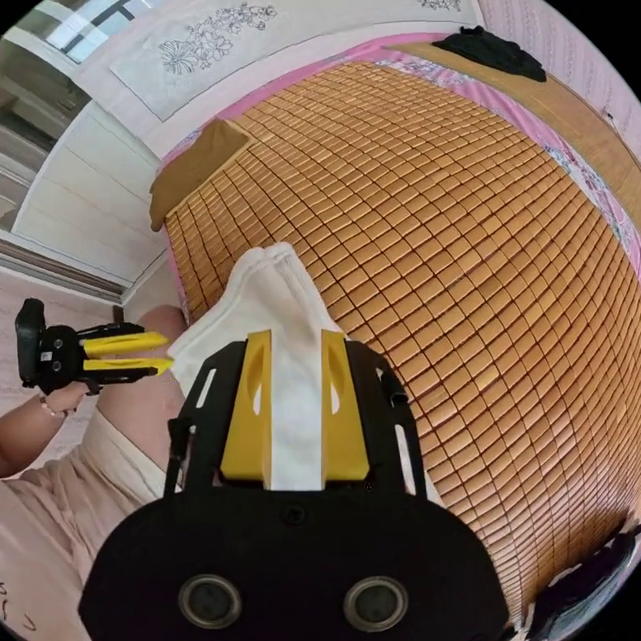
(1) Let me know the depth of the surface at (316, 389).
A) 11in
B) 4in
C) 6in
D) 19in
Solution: A)
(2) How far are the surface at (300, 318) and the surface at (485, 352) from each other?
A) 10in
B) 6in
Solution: A)
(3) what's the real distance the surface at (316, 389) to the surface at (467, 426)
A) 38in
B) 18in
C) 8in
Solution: C)
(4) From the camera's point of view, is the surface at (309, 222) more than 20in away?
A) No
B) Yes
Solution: A)
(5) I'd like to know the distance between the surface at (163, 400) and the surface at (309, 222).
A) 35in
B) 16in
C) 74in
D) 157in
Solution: B)
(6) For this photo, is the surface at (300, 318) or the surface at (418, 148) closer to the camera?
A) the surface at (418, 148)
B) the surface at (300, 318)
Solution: B)
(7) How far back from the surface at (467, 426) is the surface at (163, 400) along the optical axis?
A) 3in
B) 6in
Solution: A)
